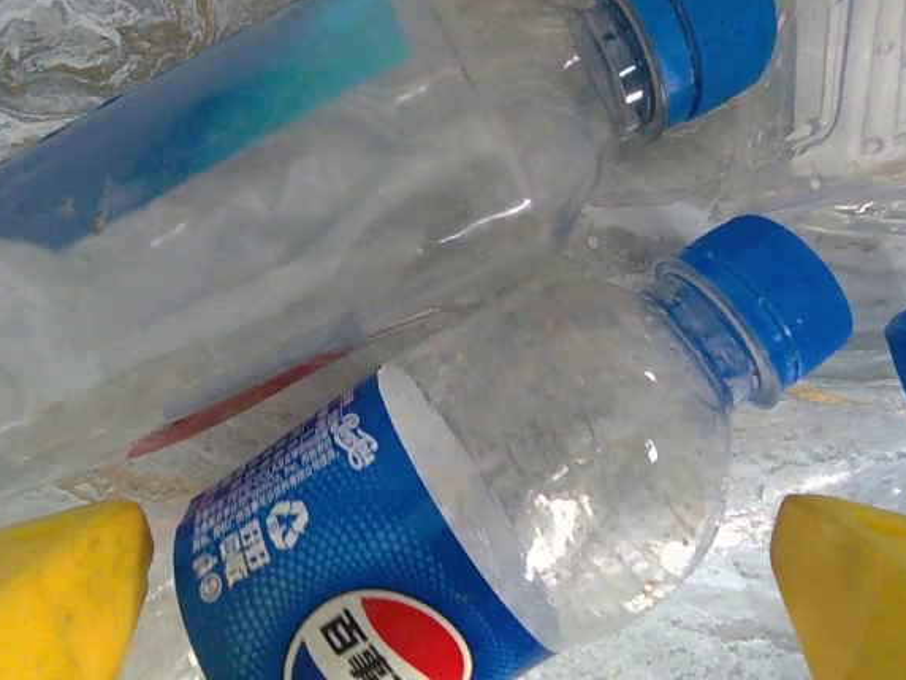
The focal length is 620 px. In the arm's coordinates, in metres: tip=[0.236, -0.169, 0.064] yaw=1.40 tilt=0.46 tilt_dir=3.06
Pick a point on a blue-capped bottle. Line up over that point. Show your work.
Blue-capped bottle: pixel (468, 520)
Where the gripper would land: (458, 534)
Offset right in the image: about 0.002 m
Offset up in the image: about 0.005 m
Image right, in the arm's axes = (cos(yaw), sin(yaw)) = (cos(1.40), sin(1.40)) = (0.170, 0.985)
Image up, in the arm's axes = (-sin(yaw), cos(yaw)) = (-0.985, 0.170)
Move = offset right * image right + offset up * image up = 0.002 * (0.170, 0.985) + 0.005 * (-0.985, 0.170) = (-0.005, 0.003) m
New position = tip + move = (0.236, -0.169) + (-0.005, 0.003) = (0.231, -0.166) m
Distance to move = sqrt((-0.005)^2 + 0.003^2) = 0.006 m
Lined up to begin with (within 0.02 m)? 0.006 < 0.02, so yes
